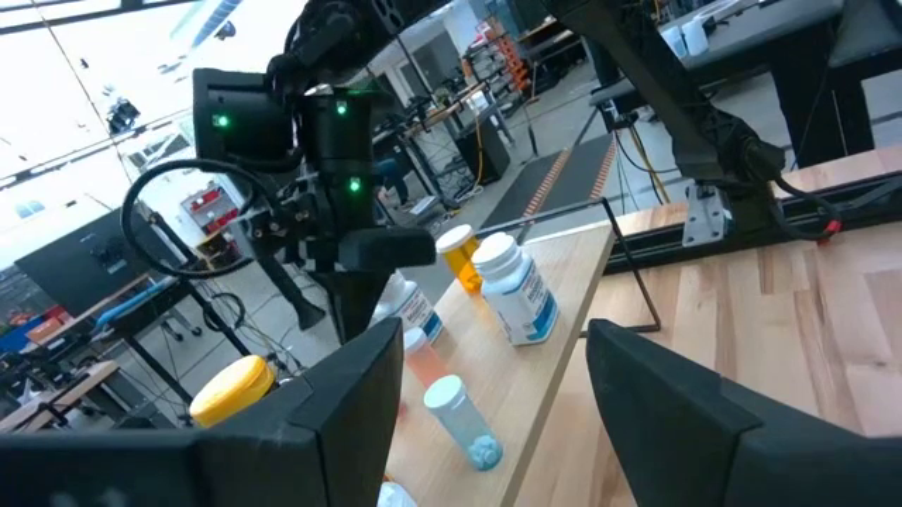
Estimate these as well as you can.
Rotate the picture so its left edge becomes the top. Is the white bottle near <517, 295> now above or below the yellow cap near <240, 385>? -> Below.
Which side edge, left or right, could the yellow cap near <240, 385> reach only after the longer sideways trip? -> Right.
